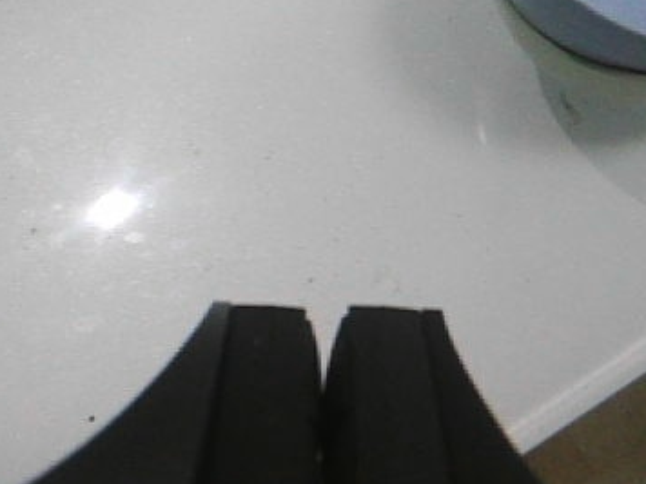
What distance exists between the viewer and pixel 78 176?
39.1cm

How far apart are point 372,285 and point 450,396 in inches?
10.17

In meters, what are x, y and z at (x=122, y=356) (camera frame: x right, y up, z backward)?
(-0.079, -0.045, -0.357)

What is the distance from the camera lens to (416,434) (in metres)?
0.09

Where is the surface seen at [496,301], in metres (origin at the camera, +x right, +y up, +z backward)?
(0.067, -0.023, -0.347)

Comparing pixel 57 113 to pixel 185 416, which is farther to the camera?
pixel 57 113

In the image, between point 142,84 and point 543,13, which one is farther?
point 142,84

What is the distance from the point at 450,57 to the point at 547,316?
124 mm

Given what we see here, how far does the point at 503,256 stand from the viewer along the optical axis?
0.35 metres

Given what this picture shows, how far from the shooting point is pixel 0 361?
0.36 m

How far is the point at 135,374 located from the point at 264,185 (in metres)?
0.09

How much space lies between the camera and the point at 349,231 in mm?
366

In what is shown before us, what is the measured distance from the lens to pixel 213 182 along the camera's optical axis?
1.253ft

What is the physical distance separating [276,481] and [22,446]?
292mm

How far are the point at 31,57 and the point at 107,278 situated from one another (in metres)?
0.12

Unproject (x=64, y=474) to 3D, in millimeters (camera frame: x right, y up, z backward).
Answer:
(-22, -20, -79)

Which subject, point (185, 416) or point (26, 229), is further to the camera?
point (26, 229)

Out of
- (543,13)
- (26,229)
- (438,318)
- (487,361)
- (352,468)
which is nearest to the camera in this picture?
(352,468)

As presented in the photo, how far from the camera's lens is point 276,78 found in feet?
1.31

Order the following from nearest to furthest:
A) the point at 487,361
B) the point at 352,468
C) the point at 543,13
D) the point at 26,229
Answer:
1. the point at 352,468
2. the point at 543,13
3. the point at 487,361
4. the point at 26,229

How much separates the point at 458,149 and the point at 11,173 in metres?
0.20

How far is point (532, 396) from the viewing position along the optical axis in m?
0.33

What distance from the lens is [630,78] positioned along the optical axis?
31.1 centimetres
